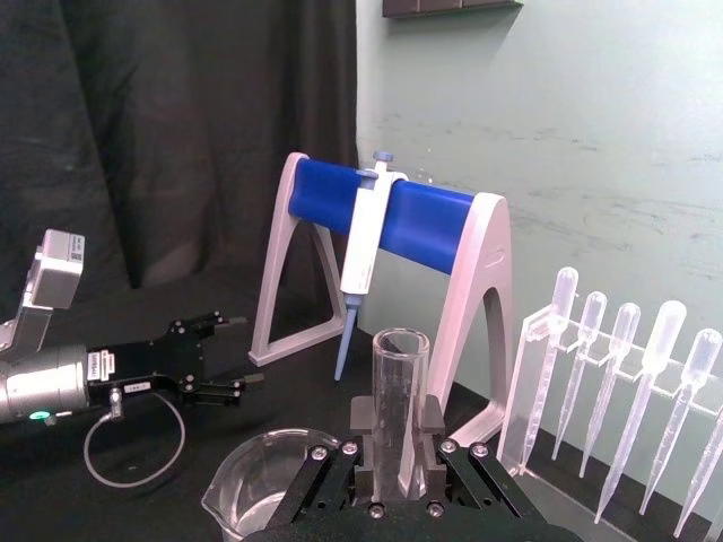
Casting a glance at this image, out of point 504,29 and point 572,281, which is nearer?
point 572,281

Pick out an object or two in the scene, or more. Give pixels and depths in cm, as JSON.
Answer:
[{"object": "test tube", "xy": [398, 383], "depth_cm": 14.0}]

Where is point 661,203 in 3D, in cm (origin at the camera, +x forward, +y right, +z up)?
(60.6, 41.3, 9.4)

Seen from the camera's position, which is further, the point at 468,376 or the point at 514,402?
the point at 468,376

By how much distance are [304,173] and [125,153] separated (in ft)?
1.232

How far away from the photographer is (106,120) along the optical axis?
68.5 centimetres

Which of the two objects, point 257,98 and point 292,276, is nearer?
point 257,98

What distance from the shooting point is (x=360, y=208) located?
0.411m

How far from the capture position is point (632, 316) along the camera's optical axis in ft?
0.978

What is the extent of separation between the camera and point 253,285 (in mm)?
829

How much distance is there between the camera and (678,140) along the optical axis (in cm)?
57.0

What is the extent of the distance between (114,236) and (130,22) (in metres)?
0.334

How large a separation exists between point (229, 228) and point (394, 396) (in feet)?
2.609

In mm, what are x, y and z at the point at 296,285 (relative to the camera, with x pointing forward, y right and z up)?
(1032, -149, -31)

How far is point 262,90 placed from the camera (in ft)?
2.669

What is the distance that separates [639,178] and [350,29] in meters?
0.586

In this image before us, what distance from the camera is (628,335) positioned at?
308 mm

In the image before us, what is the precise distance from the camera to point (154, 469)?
43.7cm
